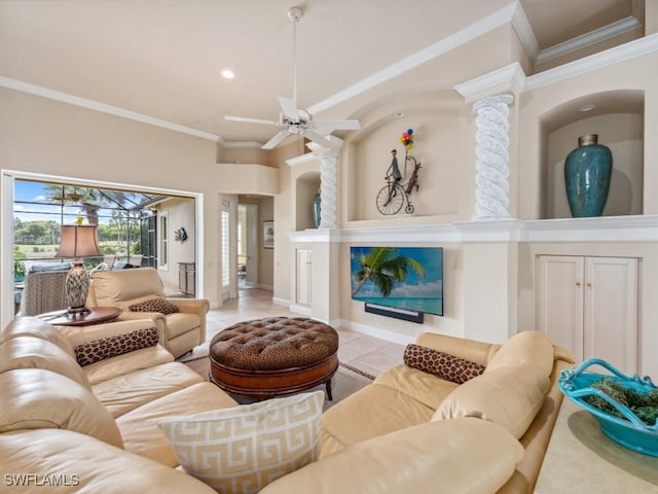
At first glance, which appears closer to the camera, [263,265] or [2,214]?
[2,214]

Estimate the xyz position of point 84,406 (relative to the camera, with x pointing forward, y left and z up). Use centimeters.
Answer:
(94, 79, -51)

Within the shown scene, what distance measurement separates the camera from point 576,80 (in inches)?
104

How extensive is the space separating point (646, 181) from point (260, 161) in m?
5.85

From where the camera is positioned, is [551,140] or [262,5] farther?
[551,140]

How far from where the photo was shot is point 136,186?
15.8ft

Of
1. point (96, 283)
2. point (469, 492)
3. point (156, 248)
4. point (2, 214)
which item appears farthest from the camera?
point (156, 248)

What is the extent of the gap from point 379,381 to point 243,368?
0.93 m

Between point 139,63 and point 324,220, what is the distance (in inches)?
119

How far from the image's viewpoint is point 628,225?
2.33m

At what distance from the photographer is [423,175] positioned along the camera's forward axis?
12.5 feet

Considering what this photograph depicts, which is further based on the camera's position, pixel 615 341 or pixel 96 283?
pixel 96 283

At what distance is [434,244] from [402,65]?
218 centimetres

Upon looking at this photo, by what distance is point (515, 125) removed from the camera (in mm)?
2861

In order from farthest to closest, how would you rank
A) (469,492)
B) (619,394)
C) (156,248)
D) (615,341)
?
(156,248) > (615,341) > (619,394) > (469,492)

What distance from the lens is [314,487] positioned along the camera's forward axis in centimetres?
58

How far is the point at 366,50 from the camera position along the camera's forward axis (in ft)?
10.8

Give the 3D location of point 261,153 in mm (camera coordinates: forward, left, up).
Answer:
(6340, 1469, 2029)

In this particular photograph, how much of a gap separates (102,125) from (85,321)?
11.8 ft

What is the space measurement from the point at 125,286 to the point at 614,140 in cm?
530

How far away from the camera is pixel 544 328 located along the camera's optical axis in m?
2.81

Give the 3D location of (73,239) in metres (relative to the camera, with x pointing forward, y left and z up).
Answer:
(2.63, 2.32, 0.07)

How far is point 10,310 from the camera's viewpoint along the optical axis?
386cm
